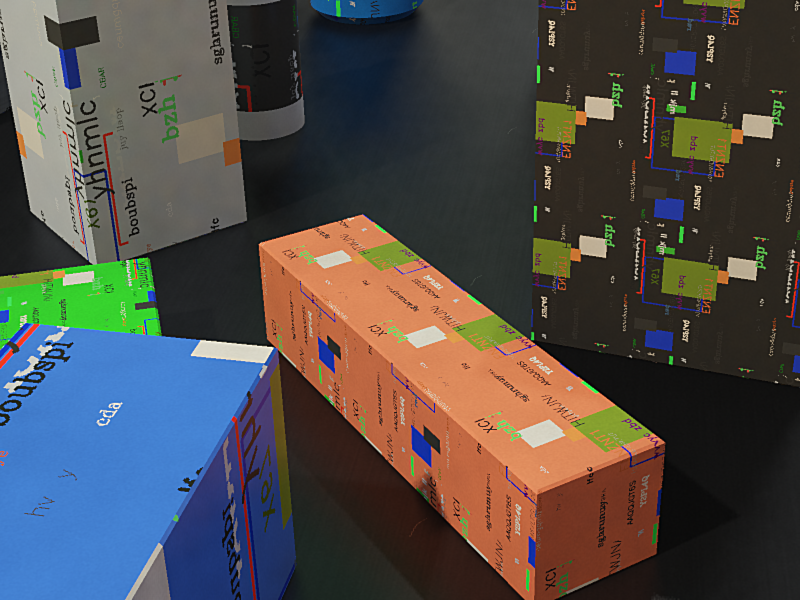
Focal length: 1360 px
how far the spot at 685,270 from the box at pixel 466,408
In meters, please. No need to be exact. Digits only. Answer: 0.11
how far apart the spot at 63,527 and the spot at 791,158
In meters, please. No need to be exact. Digits only. Answer: 0.25
How far does the box at pixel 466,408 lie from the point of view of this shot in meters? No need to be exact. Digits only. Answer: 0.39
What's the depth of the spot at 685,270 in this frame in meters? No need to be exact. Digits only. Answer: 0.46
